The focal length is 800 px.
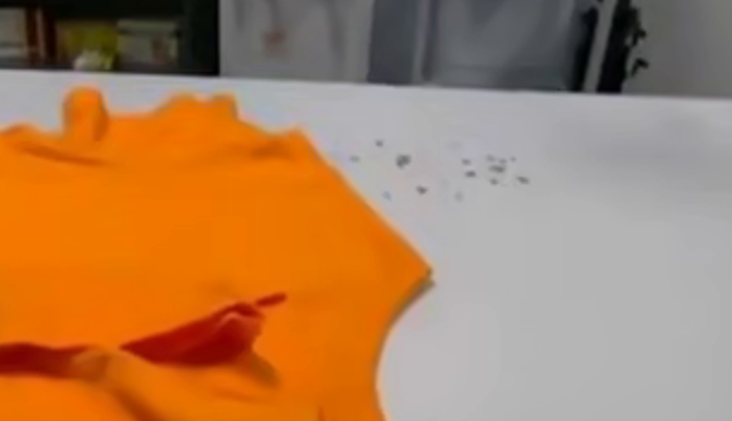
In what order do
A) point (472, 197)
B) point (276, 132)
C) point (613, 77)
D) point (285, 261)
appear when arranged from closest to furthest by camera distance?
point (285, 261) < point (472, 197) < point (276, 132) < point (613, 77)

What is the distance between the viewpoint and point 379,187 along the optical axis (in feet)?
1.50

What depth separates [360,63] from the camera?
1598 mm

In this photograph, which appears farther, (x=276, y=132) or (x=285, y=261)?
(x=276, y=132)

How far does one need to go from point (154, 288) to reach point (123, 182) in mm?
117

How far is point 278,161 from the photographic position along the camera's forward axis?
18.41 inches

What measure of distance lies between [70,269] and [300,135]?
0.19m

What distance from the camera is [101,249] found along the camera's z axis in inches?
14.32

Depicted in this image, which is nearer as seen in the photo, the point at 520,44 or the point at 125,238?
the point at 125,238

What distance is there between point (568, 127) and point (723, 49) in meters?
1.51

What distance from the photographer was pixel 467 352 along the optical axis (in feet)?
1.04

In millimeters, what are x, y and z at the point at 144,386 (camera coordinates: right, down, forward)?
(-73, 58, 252)

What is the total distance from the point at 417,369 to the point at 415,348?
1.4cm

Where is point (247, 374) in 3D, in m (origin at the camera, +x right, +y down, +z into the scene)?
(-0.043, 0.060, 0.283)

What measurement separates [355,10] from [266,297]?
1.29 meters

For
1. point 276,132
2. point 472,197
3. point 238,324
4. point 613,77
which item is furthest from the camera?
point 613,77

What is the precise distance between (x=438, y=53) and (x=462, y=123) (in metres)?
1.41

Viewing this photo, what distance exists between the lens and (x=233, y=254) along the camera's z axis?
0.37 metres

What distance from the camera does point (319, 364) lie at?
293 mm

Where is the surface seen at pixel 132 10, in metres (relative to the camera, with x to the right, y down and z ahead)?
(-0.562, -0.481, 1.886)

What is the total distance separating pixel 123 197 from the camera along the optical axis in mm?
417

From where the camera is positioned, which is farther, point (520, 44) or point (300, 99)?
point (520, 44)

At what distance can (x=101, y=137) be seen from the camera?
0.49 metres
